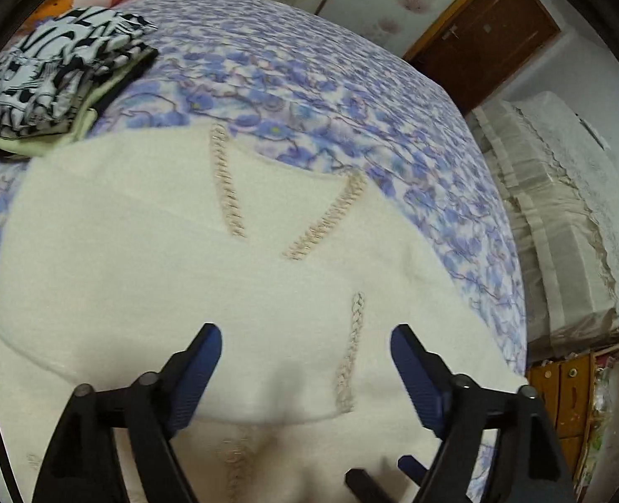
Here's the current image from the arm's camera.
real distance the surface at (374,193) to the surface at (388,310) (centimeters) = 15.0
viewer distance to the surface at (194,420) (centimeters) = 15.2
Euclidean distance the surface at (406,235) to the surface at (104,281) (centimeters) = 33.8
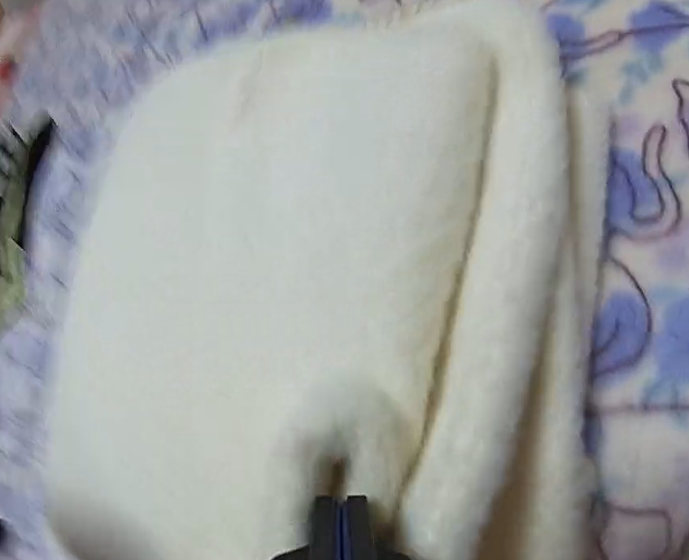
real distance the surface at (682,68) to the surface at (390,486) (centimeters) = 21.5
viewer distance to the surface at (688,86) (centimeters) = 17.0
Euclidean distance the surface at (641,283) to the surface at (77,45) (centimeters) = 86.6
